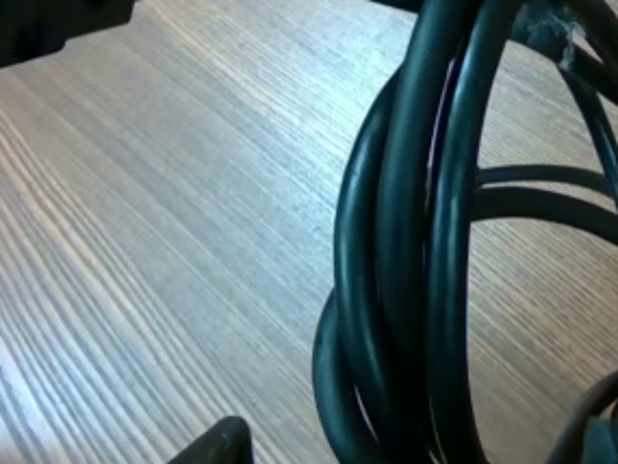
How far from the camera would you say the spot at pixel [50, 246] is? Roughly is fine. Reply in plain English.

The spot at pixel [50, 246] sits 0.48 m from the camera.

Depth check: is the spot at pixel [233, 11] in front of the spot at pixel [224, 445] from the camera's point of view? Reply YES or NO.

NO

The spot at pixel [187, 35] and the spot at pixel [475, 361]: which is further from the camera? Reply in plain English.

Of the spot at pixel [187, 35] and the spot at pixel [475, 361], the more distant from the viewpoint is the spot at pixel [187, 35].

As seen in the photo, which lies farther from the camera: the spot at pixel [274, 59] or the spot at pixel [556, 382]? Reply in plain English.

Depth comparison of the spot at pixel [274, 59] and the spot at pixel [556, 382]: the farther is the spot at pixel [274, 59].

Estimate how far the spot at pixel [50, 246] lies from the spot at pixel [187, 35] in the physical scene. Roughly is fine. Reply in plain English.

The spot at pixel [187, 35] and the spot at pixel [50, 246] are 0.16 m apart.

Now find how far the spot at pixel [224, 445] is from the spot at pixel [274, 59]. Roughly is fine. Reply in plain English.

The spot at pixel [224, 445] lies at a distance from the spot at pixel [274, 59] of about 0.40 m.

